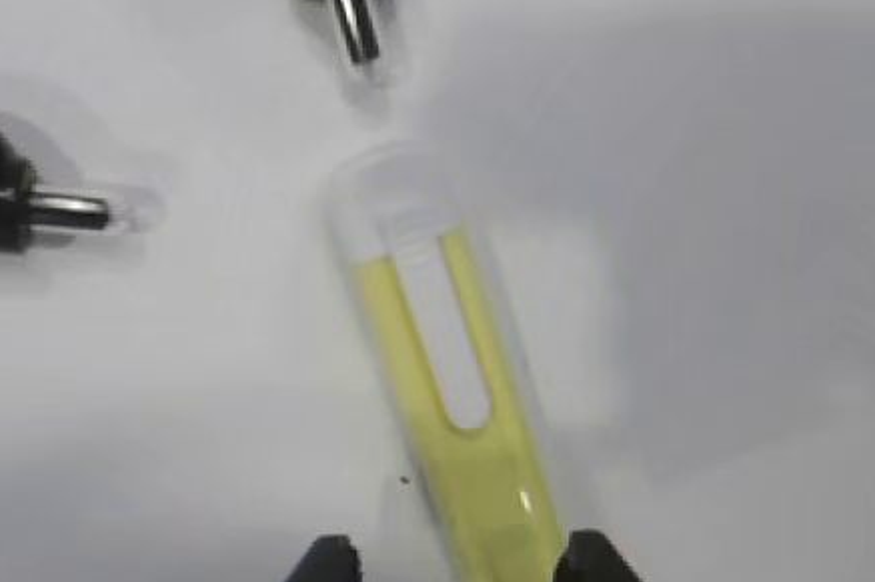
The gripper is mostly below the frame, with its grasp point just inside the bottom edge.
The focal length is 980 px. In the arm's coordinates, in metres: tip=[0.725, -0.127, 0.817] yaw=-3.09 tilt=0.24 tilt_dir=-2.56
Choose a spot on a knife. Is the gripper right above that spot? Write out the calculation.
Knife: at (451, 419)
Going straight down, the gripper lands at: (430, 512)
Gap right in the picture: about 0.002 m
Gap up in the picture: about 0.014 m
Picture right, in the arm's axes = (cos(yaw), sin(yaw)) = (cos(-3.09), sin(-3.09)) = (-0.999, -0.052)
Picture up, in the arm's axes = (-sin(yaw), cos(yaw)) = (0.052, -0.999)
Move = gap right * picture right + gap up * picture up = 0.002 * (-0.999, -0.052) + 0.014 * (0.052, -0.999) = (-0.001, -0.014) m
Target = tip + move = (0.725, -0.127) + (-0.001, -0.014) = (0.724, -0.141) m
Length of the move = sqrt((-0.001)^2 + (-0.014)^2) = 0.014 m
Lined up (within 0.02 m)? 0.014 < 0.02, so yes
